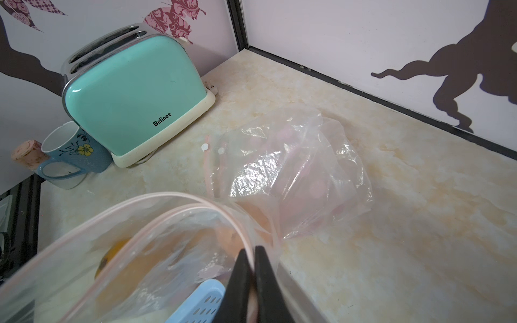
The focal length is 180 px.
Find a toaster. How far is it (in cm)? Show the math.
Location: (135, 92)
Edge pixels: (80, 125), (185, 51)
Span in pixels = √((185 - 80)² + (125 - 51)²) = 128 px
Physical span ≈ 23.9 cm
Depth = focal length × physical span / span in pixels = 180 × 23.9 / 128 = 33.6 cm
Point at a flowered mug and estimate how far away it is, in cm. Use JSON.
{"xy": [69, 145], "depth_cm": 36.7}
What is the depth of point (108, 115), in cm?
34.9
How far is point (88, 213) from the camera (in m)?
0.38
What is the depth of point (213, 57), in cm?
64.3
